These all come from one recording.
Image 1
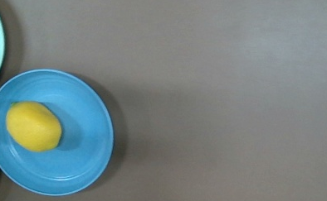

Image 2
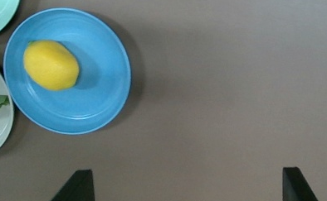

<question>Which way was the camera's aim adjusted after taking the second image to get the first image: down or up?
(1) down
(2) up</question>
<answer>(2) up</answer>
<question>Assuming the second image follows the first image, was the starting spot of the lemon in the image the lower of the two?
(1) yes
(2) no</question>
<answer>(1) yes</answer>
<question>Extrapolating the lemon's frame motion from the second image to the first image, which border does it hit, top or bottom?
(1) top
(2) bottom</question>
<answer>(2) bottom</answer>
